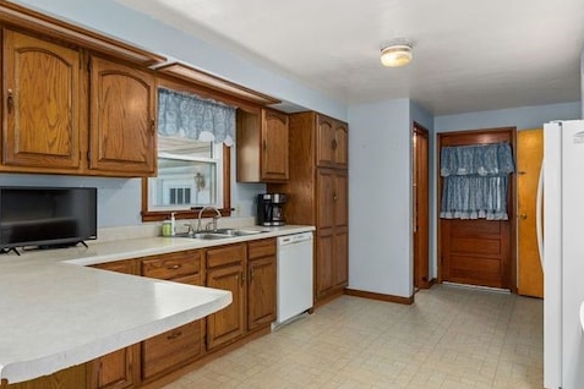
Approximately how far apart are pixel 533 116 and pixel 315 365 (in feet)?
13.7

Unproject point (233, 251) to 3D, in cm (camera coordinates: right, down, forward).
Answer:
(-46, 45, 313)

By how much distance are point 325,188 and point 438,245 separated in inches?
88.5

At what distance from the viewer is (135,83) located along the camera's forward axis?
2626 millimetres

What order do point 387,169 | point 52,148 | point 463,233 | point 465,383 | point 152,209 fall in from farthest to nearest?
point 463,233
point 387,169
point 152,209
point 465,383
point 52,148

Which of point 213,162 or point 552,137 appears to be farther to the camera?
point 213,162

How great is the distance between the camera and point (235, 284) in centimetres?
316

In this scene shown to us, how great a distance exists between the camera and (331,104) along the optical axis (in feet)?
15.1

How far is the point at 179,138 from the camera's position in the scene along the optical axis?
11.3 feet

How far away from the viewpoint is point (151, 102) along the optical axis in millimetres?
2738

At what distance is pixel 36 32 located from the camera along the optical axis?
2.06 metres

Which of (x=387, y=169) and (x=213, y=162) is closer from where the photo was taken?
(x=213, y=162)

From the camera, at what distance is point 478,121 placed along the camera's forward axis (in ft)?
17.7

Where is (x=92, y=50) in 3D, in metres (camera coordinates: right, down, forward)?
(-1.19, -0.86, 2.35)

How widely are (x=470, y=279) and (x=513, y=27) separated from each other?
375cm

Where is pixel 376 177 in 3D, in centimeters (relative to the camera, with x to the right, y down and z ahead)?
(100, -20, 478)

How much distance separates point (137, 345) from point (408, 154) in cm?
341

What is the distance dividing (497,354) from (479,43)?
7.80 ft

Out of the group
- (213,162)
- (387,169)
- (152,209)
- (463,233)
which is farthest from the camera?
(463,233)

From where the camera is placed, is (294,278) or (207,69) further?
(294,278)

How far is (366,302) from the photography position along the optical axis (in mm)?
4644

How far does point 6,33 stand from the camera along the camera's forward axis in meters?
1.96

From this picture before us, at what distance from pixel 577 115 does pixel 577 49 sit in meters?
2.09
